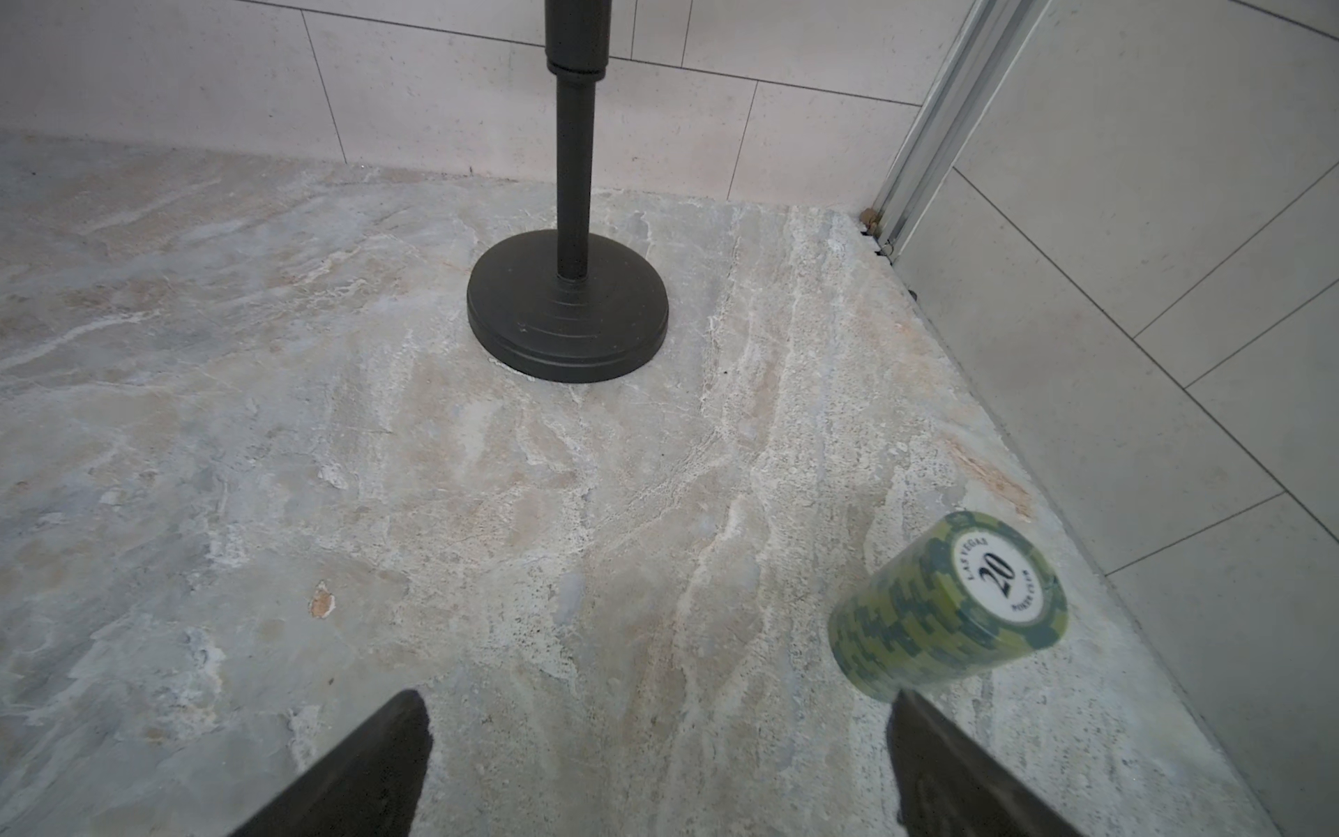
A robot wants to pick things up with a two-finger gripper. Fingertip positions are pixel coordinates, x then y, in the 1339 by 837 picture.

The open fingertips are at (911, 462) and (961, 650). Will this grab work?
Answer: No

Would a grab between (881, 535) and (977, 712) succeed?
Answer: Yes

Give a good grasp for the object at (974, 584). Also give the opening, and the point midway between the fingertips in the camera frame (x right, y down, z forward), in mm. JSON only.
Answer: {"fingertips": [[873, 530], [1006, 713]], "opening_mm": 62, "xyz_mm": [96, 53, 159]}

